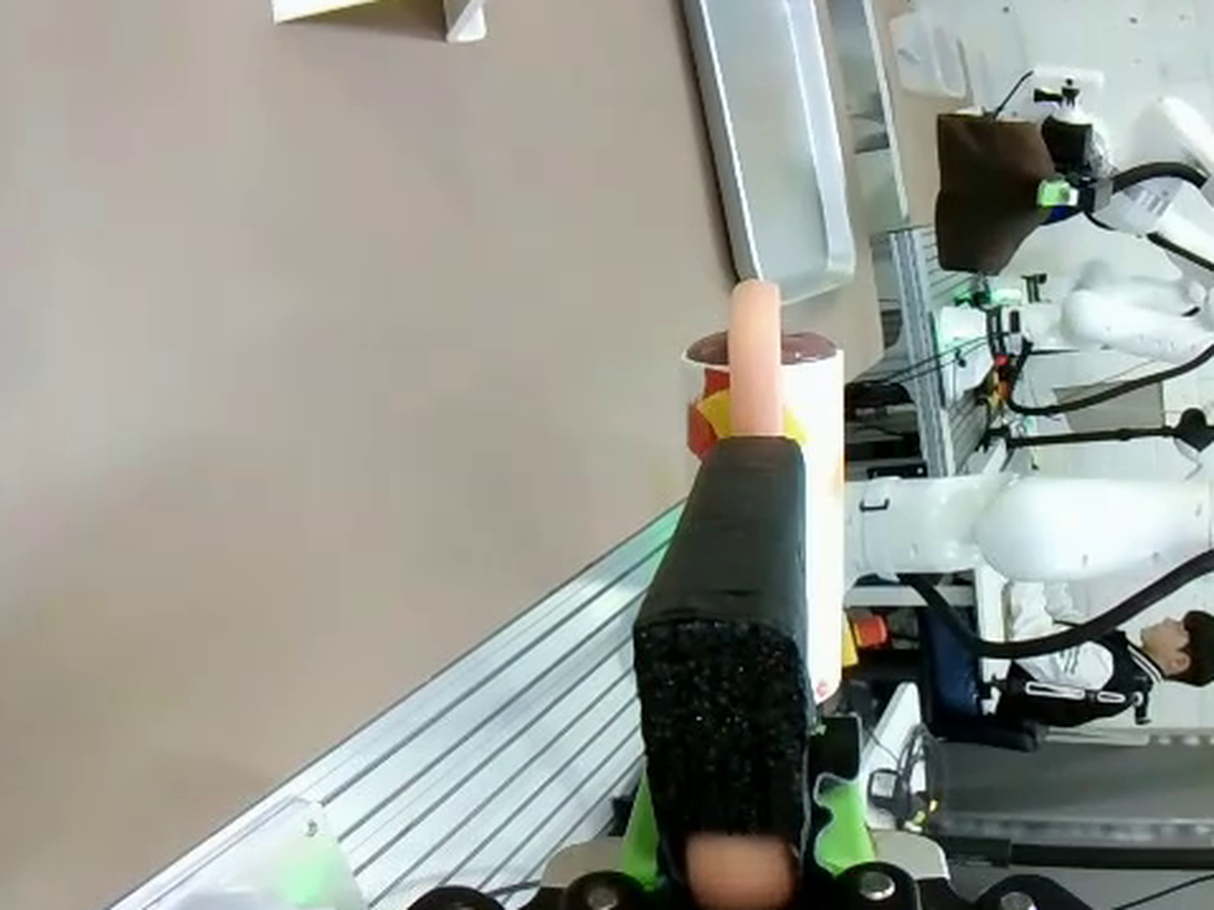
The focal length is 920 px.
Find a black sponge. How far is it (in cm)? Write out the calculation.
Location: (728, 705)
Endpoints: (648, 750), (807, 744)
Span in the image = √((807 − 648)² + (750 − 744)²) = 159 px
Real span ≈ 1.8 cm
Depth = focal length × real span ÷ span in the image = 920 × 1.8 ÷ 159 = 10.4 cm
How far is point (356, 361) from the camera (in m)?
0.425
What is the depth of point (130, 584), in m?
0.316
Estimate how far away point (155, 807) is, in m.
0.316
